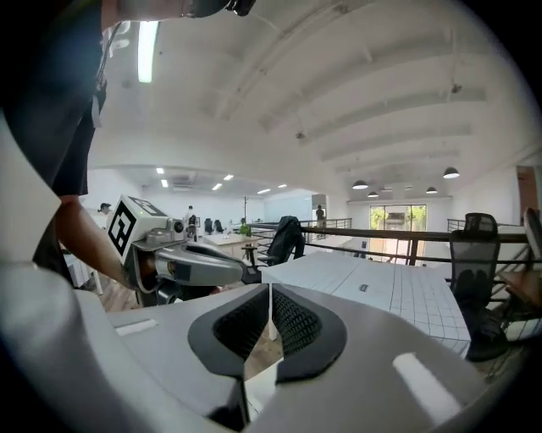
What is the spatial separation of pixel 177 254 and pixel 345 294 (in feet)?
2.337

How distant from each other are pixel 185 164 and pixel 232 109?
1436 millimetres

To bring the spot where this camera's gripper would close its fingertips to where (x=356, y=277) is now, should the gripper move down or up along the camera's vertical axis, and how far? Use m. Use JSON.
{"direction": "down", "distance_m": 0.318}

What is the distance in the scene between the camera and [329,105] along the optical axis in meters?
1.950

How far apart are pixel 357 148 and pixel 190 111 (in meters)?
4.350

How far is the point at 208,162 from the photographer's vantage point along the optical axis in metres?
2.439

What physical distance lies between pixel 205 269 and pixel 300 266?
37.01 inches

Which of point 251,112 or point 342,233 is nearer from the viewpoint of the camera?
point 342,233

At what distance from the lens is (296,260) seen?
1089 millimetres

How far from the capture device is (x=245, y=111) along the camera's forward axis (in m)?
2.159

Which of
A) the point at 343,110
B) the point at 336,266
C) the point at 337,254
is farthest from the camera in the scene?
the point at 343,110

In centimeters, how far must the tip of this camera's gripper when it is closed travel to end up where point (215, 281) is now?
5.5

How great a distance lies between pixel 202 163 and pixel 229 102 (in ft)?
4.317

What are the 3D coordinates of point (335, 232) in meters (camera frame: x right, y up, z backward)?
(0.695, -0.141, -1.298)

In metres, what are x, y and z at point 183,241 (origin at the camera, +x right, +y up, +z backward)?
(-0.127, -0.032, -0.162)

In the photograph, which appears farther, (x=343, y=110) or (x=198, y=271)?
(x=343, y=110)

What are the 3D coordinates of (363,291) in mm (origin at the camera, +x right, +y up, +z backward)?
(478, -376, -528)

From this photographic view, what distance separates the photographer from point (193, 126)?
2.057 metres

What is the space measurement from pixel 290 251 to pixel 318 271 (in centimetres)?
70.6

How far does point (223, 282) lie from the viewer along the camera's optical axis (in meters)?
0.123

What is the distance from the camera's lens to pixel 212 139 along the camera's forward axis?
235.9 centimetres

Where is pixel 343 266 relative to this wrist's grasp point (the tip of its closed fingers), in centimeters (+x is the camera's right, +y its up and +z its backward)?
(55.7, -31.3, -76.8)

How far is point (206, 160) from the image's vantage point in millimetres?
2394

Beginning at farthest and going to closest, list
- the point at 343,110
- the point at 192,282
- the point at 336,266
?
the point at 343,110, the point at 336,266, the point at 192,282

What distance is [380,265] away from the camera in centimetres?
77.6

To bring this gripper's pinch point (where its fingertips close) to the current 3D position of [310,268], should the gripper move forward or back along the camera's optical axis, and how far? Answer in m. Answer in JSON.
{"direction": "forward", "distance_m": 0.797}

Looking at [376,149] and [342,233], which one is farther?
[376,149]
